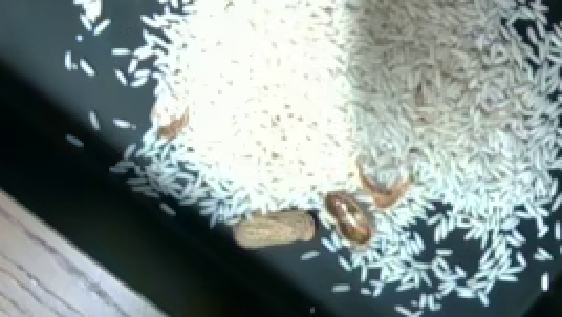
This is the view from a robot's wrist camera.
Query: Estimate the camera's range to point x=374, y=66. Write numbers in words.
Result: Twenty-two centimetres.
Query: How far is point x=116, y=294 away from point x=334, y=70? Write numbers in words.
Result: Eleven centimetres.
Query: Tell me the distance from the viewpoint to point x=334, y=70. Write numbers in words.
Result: Twenty-three centimetres.
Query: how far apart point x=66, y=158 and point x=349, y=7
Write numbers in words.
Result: Eleven centimetres.
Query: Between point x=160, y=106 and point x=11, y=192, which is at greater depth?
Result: Point x=160, y=106.
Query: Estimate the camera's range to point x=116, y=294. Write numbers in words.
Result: Twenty-five centimetres.
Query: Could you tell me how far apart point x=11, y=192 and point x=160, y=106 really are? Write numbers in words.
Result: Six centimetres.
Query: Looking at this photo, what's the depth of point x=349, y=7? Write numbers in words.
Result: Twenty-two centimetres.
